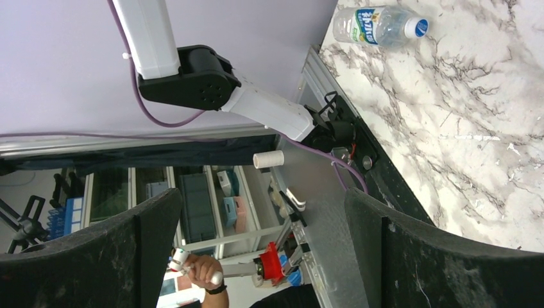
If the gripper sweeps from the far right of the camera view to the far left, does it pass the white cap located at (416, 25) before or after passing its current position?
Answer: Before
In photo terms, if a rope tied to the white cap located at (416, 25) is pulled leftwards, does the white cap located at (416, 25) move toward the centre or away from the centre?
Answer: Toward the centre
